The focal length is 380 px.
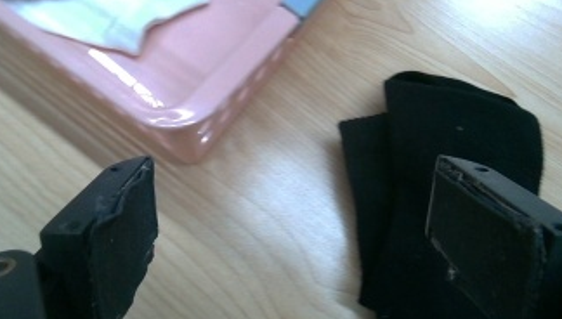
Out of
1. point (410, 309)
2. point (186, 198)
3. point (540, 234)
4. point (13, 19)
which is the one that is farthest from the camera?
point (186, 198)

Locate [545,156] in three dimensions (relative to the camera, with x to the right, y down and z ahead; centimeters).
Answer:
(15.3, -0.2, 22.6)

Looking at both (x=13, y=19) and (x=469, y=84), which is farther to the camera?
(x=469, y=84)

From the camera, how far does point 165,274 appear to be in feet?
0.61

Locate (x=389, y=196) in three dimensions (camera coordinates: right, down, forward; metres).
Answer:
(0.053, 0.018, 0.189)

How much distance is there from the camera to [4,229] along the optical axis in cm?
18.5

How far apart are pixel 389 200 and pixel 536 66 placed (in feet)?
0.47

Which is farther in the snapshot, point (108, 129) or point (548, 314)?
point (108, 129)

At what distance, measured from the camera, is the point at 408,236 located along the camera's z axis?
17.6 cm

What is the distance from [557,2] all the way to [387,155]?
18.0cm

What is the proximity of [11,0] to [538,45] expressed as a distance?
0.33m

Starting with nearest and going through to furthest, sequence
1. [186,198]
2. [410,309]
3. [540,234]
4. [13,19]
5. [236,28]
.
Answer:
1. [540,234]
2. [13,19]
3. [410,309]
4. [186,198]
5. [236,28]

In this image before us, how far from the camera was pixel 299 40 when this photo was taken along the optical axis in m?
0.23

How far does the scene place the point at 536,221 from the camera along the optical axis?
0.07 m

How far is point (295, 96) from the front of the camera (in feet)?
0.72

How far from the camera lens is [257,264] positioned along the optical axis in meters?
0.19

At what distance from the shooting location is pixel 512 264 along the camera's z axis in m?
0.07

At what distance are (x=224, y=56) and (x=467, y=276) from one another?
17.9 cm

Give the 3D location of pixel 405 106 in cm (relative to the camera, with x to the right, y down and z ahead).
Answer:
(6.1, -2.6, 19.1)

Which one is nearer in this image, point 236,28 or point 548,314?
point 548,314

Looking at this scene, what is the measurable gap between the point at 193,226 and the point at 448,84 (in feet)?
0.53

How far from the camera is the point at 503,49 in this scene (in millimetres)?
245
